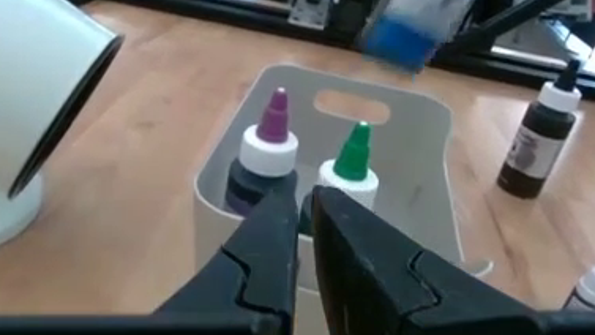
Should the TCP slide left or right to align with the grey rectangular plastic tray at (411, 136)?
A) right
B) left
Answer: A)
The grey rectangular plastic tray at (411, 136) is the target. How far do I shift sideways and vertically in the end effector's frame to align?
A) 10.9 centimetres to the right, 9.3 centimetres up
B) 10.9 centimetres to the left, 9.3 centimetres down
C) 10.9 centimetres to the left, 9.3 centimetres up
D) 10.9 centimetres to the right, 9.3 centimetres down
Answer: D)
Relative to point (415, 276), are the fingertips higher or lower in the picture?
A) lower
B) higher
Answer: B)
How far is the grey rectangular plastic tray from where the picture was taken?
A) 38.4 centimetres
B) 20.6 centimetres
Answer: A)
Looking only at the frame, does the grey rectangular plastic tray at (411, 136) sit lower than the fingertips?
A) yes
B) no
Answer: B)
